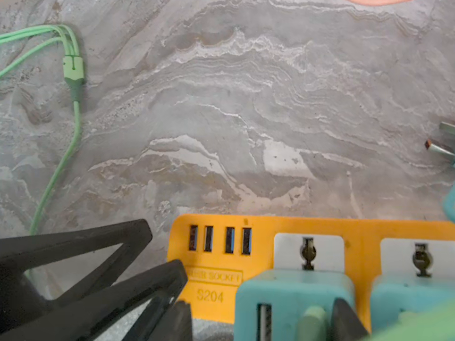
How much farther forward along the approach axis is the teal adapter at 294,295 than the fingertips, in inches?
0.2 in.
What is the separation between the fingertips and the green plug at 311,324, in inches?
0.6 in.
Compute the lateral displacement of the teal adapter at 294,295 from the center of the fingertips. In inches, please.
0.4 in to the right.
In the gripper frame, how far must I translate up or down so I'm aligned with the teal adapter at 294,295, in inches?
0.1 in up.
